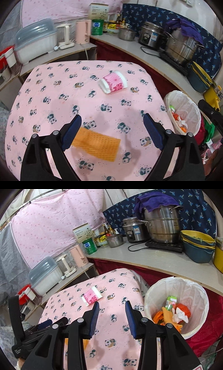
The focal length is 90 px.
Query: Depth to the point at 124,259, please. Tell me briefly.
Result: About 53.5 centimetres from the camera.
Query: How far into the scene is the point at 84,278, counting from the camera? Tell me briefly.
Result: Approximately 83.2 centimetres.
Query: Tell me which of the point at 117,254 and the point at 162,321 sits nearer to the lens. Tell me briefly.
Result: The point at 162,321, by the look of it.
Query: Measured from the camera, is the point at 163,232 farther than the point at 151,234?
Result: Nope
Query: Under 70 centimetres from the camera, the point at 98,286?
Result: Yep
